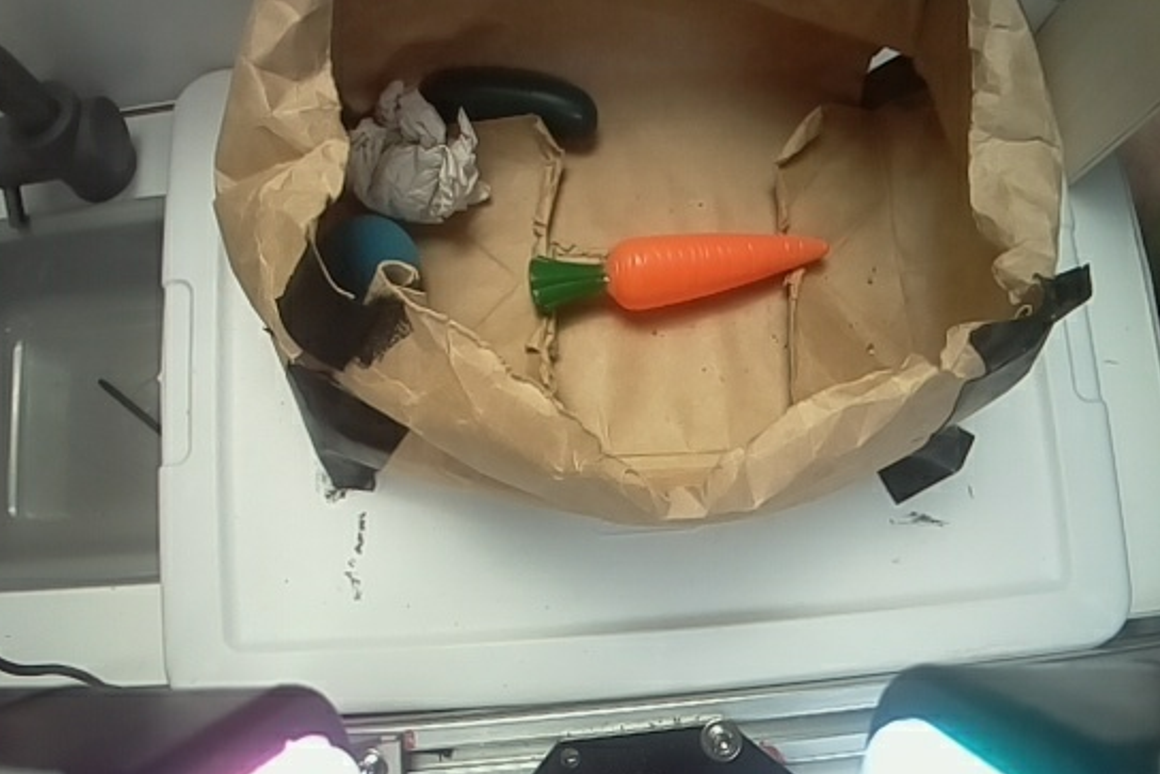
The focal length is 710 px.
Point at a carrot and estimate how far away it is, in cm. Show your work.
Pixel: (698, 269)
Edges: (531, 293), (825, 244)
Apparent size = sqrt((825 - 531)**2 + (293 - 244)**2) = 298 px
True size ~ 12.7 cm
Depth = focal length * true size / apparent size = 710 * 12.7 / 298 = 30.3 cm
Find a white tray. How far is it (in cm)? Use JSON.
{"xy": [636, 583], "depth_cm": 29.6}
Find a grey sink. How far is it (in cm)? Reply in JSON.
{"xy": [41, 389], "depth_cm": 31.8}
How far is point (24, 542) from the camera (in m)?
0.310
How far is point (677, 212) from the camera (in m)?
0.312
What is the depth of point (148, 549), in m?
0.307
